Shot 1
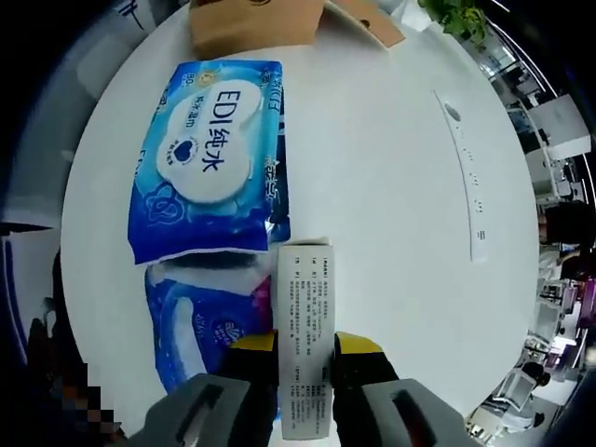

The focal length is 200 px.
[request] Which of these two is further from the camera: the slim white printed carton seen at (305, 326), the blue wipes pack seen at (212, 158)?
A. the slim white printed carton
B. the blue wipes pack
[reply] B
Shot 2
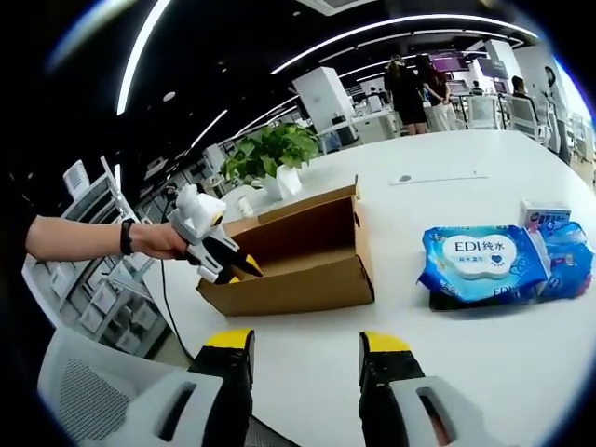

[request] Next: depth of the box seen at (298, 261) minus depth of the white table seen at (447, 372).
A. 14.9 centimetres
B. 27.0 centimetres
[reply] B
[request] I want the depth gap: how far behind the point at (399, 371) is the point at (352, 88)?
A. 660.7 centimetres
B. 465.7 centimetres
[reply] B
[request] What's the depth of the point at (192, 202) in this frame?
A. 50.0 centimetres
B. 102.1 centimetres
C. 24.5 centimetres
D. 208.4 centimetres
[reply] C
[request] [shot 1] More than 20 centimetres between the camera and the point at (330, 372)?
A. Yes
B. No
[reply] B
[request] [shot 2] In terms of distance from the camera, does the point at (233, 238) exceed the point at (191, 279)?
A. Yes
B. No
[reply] B
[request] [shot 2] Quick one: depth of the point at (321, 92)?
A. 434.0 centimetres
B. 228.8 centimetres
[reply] A
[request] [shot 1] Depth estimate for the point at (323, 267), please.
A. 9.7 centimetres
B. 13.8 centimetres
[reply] A
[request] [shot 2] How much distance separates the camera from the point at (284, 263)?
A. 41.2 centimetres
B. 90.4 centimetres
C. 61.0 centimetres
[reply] A
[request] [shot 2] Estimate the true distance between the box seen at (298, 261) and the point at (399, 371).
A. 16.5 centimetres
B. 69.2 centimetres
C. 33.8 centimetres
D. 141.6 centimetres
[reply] C
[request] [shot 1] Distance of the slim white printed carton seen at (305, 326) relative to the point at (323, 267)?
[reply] 3.0 centimetres.
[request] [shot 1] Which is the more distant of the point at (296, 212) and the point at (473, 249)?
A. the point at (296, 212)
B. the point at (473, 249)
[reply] B
